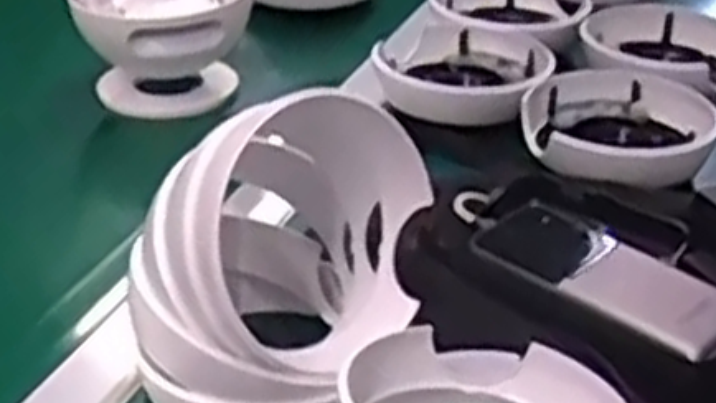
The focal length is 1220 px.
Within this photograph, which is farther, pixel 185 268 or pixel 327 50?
pixel 327 50

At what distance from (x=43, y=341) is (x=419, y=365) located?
0.394 metres

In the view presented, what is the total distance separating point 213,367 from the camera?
49.1cm

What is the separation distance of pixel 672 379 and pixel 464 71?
0.374 meters

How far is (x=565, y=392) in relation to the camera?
19.88 inches

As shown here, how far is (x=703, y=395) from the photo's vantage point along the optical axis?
1.630 ft

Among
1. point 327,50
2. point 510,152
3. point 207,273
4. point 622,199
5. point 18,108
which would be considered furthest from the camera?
point 327,50

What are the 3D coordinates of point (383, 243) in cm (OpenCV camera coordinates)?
(1.2, 1.9, 56.0)

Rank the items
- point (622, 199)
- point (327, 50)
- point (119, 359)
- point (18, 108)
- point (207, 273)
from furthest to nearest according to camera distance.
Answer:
point (327, 50), point (18, 108), point (622, 199), point (119, 359), point (207, 273)

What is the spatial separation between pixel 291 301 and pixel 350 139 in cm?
10.1

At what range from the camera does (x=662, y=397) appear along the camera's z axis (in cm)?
49.3

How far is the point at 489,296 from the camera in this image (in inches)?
21.89

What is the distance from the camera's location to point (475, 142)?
0.738 meters

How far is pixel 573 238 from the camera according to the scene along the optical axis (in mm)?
572

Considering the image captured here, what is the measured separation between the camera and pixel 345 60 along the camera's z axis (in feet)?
3.283

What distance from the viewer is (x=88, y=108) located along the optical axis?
2.714 feet

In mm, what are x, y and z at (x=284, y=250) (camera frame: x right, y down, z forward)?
(-35, 23, 591)

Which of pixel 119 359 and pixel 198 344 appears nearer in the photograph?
pixel 198 344

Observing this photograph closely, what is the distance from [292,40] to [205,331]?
539 millimetres

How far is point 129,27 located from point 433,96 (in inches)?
7.72

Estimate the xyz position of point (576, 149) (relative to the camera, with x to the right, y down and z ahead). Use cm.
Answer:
(12.3, -2.9, 67.8)

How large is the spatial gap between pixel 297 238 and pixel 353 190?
47 mm

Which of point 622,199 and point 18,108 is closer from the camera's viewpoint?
point 622,199
